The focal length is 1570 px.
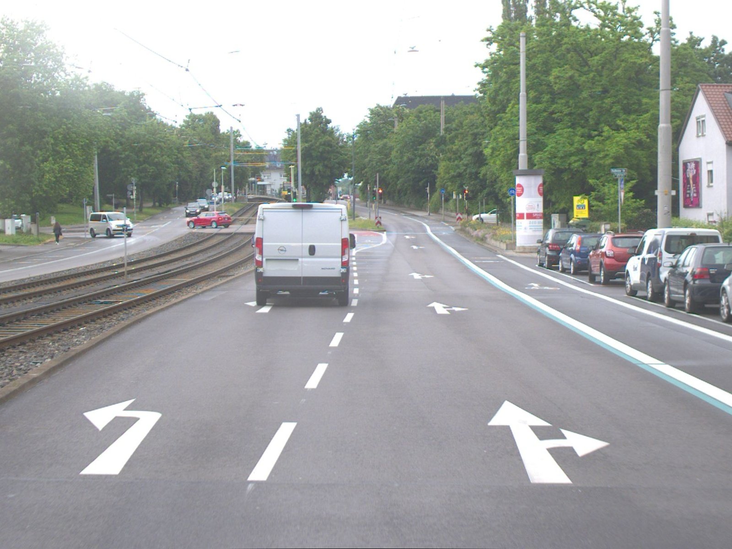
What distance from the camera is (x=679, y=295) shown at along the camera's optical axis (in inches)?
1359

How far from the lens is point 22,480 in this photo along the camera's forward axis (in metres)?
9.85

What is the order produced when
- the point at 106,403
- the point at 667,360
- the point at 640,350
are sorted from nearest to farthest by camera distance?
the point at 106,403 < the point at 667,360 < the point at 640,350

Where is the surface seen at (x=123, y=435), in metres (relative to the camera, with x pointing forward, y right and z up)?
(12.04, -1.86, -1.23)

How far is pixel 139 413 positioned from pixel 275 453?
2.63 meters

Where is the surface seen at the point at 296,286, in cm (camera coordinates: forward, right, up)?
(3268, -145, -24)

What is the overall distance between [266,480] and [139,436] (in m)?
2.37

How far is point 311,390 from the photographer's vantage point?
1577cm

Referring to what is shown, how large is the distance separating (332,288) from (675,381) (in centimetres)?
1640

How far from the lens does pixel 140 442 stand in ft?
38.4

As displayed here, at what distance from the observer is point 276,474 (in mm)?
10248

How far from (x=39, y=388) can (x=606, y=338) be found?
10.8m

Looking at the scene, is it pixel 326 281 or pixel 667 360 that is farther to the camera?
pixel 326 281

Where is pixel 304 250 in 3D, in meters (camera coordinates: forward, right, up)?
(32.70, -1.28, 0.49)

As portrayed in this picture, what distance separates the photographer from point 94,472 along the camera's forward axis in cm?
1011

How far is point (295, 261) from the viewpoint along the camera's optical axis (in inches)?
1284

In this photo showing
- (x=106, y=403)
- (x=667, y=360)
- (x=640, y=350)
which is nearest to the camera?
(x=106, y=403)

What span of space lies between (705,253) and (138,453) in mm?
22335

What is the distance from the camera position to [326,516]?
8.81m

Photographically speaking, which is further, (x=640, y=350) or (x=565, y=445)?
(x=640, y=350)

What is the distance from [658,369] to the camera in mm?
18499

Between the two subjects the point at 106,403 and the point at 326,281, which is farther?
the point at 326,281

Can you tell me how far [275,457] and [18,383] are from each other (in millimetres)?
5400
